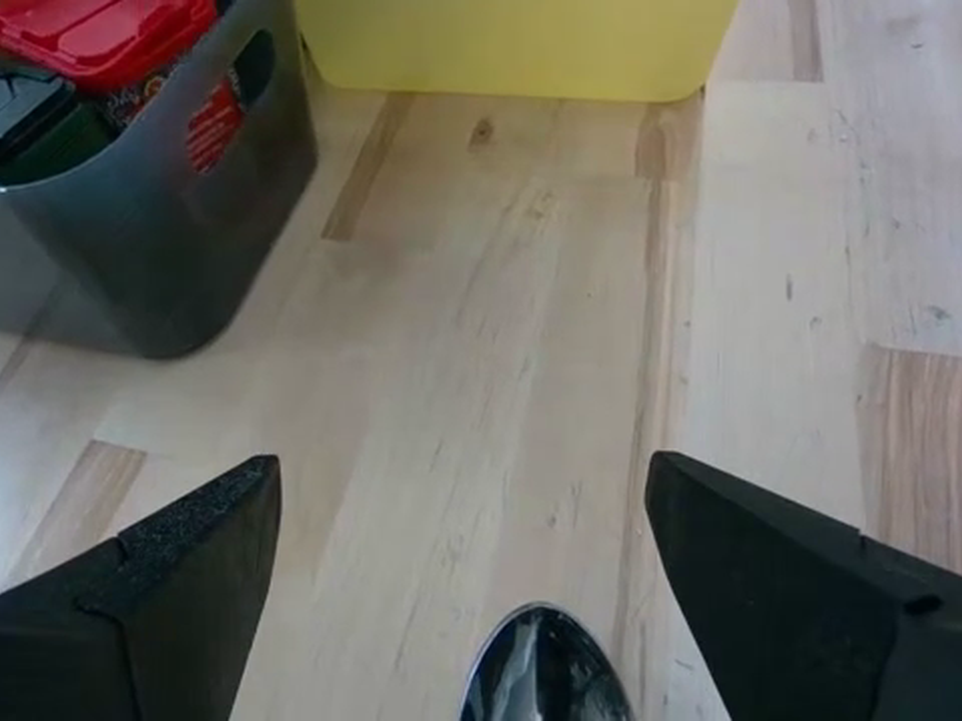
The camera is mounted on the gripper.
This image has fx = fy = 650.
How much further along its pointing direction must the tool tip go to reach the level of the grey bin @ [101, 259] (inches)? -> 3.2 inches
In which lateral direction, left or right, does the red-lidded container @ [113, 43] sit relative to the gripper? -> Left
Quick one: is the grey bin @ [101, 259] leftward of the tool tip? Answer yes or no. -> Yes
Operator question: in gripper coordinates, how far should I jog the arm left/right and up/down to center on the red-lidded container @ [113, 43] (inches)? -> Left: 3.5 inches; up: 3.1 inches
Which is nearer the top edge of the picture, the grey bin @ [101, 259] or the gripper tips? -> The grey bin @ [101, 259]
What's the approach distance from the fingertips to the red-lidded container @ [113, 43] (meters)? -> 0.096 meters
